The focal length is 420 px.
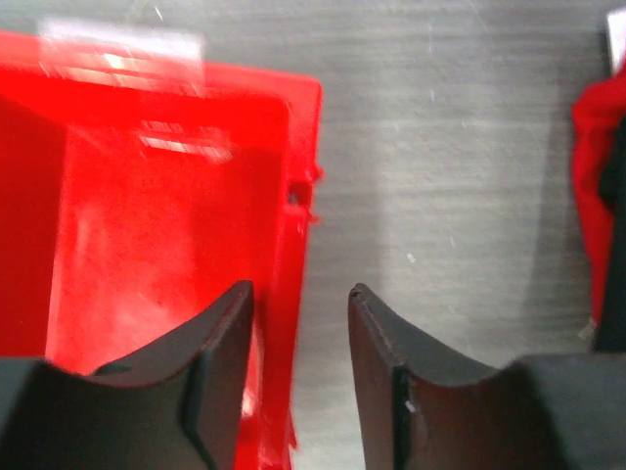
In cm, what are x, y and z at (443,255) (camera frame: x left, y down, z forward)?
(-6.5, 1.0, 21.2)

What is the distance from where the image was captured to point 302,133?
12.6 centimetres

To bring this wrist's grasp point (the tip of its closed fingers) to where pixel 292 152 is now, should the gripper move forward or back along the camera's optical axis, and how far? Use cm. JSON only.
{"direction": "back", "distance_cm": 2.4}

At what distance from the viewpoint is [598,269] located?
204 millimetres

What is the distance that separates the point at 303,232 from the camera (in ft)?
0.417

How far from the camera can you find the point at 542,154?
0.214 metres

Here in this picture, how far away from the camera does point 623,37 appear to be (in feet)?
0.649

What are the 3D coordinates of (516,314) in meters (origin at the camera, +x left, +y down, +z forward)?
(-0.104, 0.041, 0.216)

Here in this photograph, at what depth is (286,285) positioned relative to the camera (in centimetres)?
12.7

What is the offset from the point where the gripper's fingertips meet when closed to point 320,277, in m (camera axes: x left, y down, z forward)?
(-0.009, 0.001, 0.057)

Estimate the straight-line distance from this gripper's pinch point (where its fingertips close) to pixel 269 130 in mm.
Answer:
62

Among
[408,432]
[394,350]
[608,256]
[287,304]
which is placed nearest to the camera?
[408,432]

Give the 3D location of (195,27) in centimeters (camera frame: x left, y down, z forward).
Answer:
(5.5, -9.7, 19.7)

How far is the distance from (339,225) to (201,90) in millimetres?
102

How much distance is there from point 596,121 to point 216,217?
18.6 centimetres

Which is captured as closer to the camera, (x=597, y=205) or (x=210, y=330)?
(x=210, y=330)

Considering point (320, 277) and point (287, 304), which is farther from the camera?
point (320, 277)

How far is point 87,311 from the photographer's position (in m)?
0.195

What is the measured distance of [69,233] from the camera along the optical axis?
0.633 feet

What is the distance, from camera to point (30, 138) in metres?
0.162

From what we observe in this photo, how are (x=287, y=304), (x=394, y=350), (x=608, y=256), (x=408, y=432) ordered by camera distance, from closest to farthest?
(x=408, y=432)
(x=394, y=350)
(x=287, y=304)
(x=608, y=256)

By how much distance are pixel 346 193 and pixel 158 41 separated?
0.113m

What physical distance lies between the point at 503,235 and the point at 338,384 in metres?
0.111

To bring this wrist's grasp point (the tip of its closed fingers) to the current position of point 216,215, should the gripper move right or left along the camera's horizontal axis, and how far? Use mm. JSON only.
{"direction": "left", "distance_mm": 40}

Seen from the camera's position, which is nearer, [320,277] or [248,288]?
[248,288]

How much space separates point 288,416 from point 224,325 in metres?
0.047

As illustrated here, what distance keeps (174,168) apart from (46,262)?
7.0 cm
